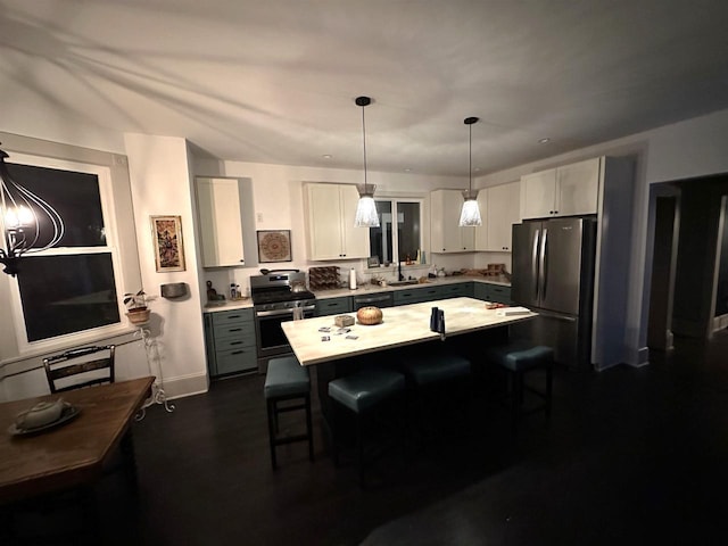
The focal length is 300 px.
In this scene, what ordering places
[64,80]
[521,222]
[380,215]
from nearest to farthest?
1. [64,80]
2. [521,222]
3. [380,215]

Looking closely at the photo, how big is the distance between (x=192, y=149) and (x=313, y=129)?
1.53 metres

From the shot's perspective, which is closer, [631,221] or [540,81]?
[540,81]

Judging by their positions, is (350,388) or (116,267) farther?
(116,267)

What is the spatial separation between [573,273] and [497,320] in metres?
1.52

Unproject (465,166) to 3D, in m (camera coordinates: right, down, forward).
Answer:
(1.55, -1.62, 4.56)

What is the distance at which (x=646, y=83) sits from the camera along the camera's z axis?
2174 millimetres

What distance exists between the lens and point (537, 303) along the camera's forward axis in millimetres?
3658

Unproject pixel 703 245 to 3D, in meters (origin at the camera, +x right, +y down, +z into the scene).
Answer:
(4.83, -0.40, 4.25)

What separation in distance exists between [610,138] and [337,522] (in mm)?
4528

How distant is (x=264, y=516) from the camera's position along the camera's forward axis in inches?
68.7

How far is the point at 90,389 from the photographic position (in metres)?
1.81

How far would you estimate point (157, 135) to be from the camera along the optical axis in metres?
2.88

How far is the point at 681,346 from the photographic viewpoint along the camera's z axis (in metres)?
4.10

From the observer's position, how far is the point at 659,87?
2240 millimetres

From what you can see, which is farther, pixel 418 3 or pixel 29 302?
pixel 29 302

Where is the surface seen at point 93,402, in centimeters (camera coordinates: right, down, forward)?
(-150, 72, 166)

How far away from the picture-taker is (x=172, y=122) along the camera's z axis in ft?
8.52

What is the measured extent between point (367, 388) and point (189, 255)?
236 centimetres

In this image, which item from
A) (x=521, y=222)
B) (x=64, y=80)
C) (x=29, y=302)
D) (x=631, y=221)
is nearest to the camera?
(x=64, y=80)

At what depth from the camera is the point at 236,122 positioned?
8.67 feet

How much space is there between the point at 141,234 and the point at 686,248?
280 inches

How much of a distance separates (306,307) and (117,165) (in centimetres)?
234
